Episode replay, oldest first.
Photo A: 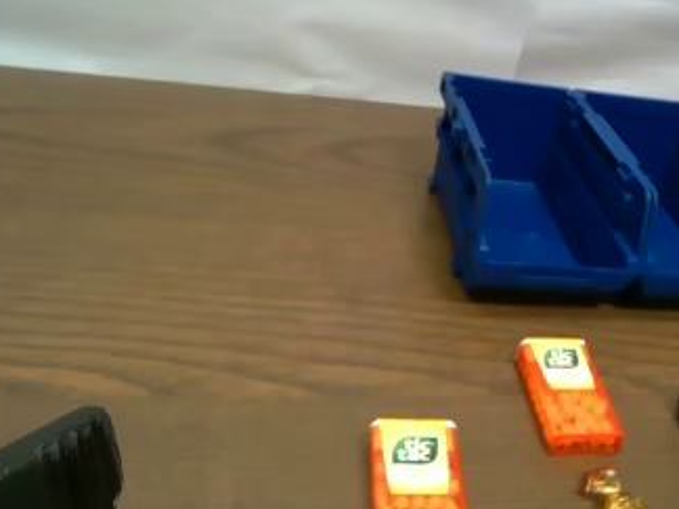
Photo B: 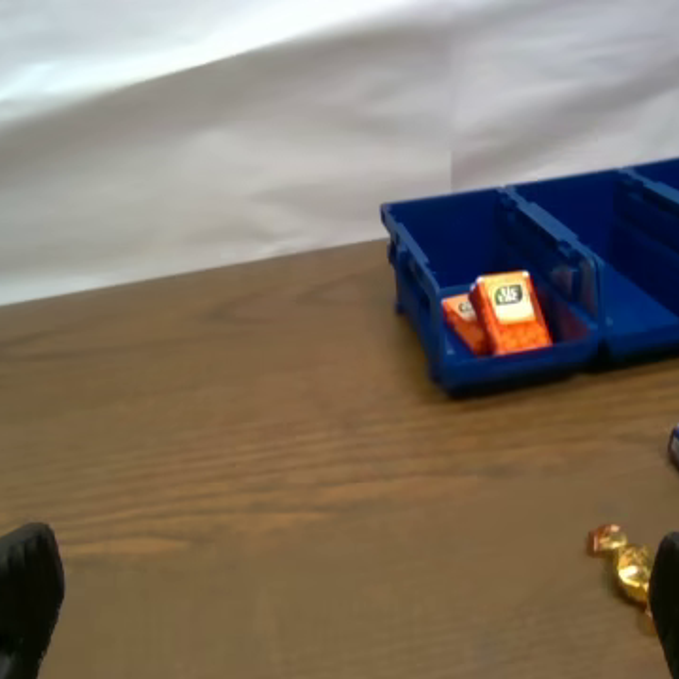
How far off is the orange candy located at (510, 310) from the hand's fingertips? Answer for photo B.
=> 31.9 centimeters
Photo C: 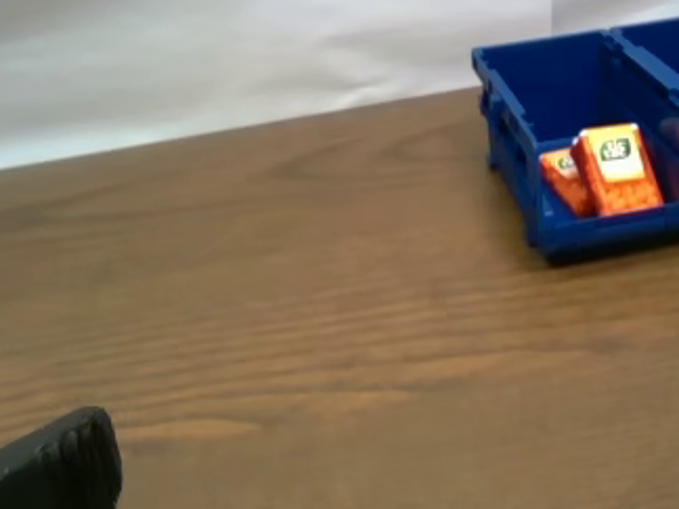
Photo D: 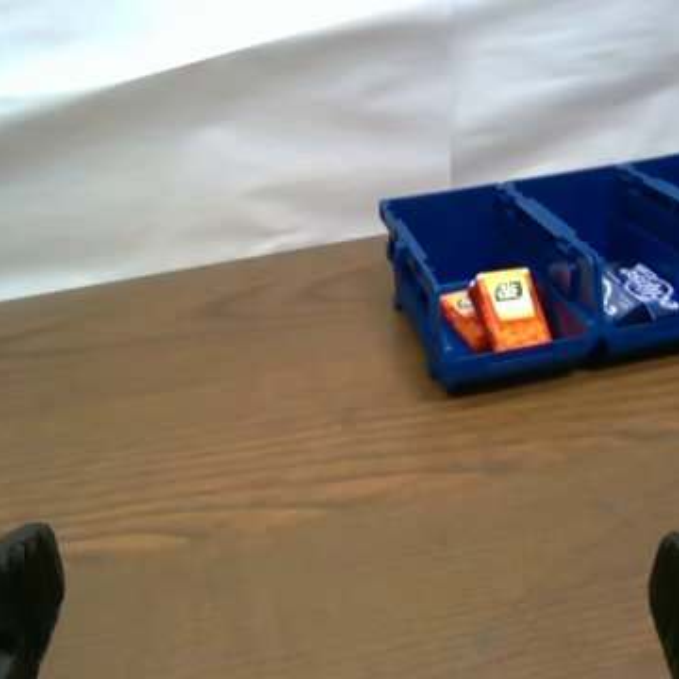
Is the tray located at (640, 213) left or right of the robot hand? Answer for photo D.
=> right
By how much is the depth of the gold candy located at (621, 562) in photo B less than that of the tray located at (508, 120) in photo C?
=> 13.6 centimeters
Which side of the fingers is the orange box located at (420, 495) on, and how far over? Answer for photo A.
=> left 1.3 centimeters
